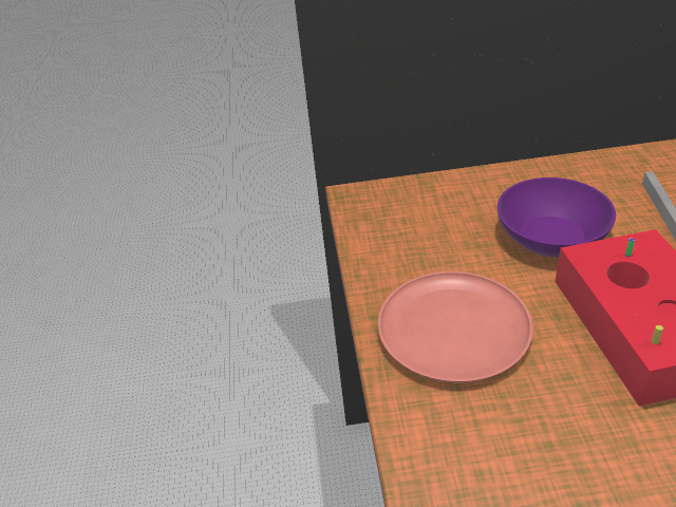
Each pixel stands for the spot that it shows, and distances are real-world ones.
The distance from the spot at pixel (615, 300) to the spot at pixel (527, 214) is 25 cm.
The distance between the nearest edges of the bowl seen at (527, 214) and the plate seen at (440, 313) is 7 cm.
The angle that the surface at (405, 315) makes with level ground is 1°.
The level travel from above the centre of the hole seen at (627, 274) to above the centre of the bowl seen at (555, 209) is 16 cm.
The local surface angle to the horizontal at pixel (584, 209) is 51°.
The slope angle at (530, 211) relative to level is 44°.
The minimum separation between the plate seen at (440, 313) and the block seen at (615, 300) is 6 cm.
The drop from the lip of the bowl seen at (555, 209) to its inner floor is 5 cm.
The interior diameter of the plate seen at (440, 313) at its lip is 18 cm.
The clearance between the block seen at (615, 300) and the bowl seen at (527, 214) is 1 cm.
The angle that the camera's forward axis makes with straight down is 50°.
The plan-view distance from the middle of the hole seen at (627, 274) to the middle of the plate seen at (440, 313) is 21 cm.
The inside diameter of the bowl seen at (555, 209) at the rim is 15 cm.
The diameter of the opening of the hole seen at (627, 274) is 5 cm.
